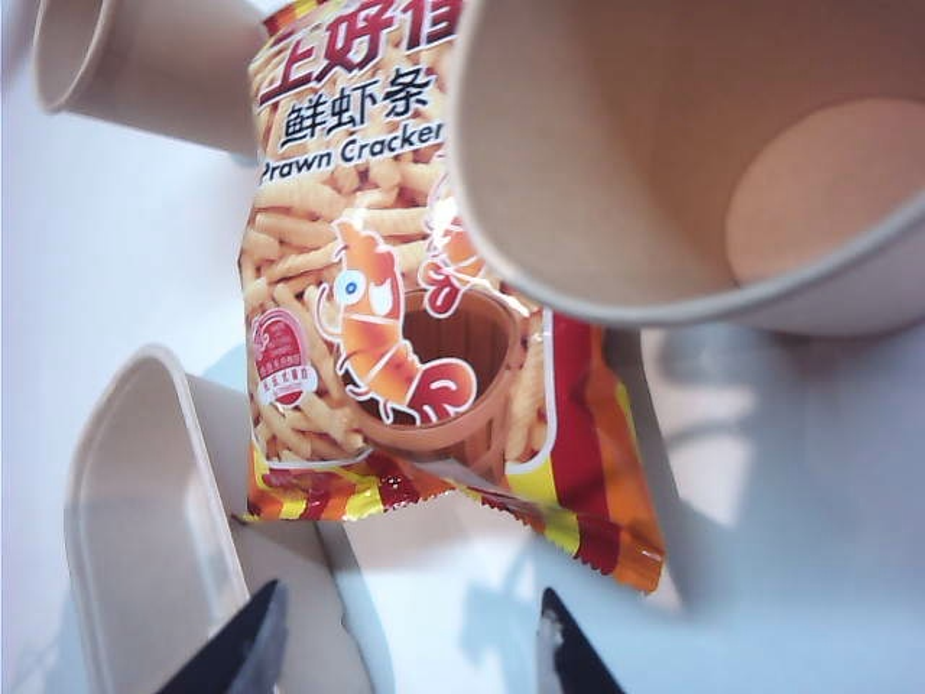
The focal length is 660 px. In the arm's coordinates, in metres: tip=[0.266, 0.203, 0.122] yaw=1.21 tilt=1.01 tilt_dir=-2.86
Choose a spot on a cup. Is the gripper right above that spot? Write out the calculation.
Cup: pixel (669, 162)
Going straight down, the gripper lands at: (653, 562)
Gap right in the image: about 0.015 m
Gap up in the image: about 0.084 m
Image right, in the arm's axes = (cos(yaw), sin(yaw)) = (cos(1.21), sin(1.21)) = (0.353, 0.936)
Image up, in the arm's axes = (-sin(yaw), cos(yaw)) = (-0.936, 0.353)
Move = gap right * image right + gap up * image up = 0.015 * (0.353, 0.936) + 0.084 * (-0.936, 0.353) = (-0.073, 0.044) m
Target = tip + move = (0.266, 0.203) + (-0.073, 0.044) = (0.193, 0.247) m
Length of the move = sqrt((-0.073)^2 + 0.044^2) = 0.085 m
Lined up (within 0.02 m)? 0.085 >= 0.02, so no
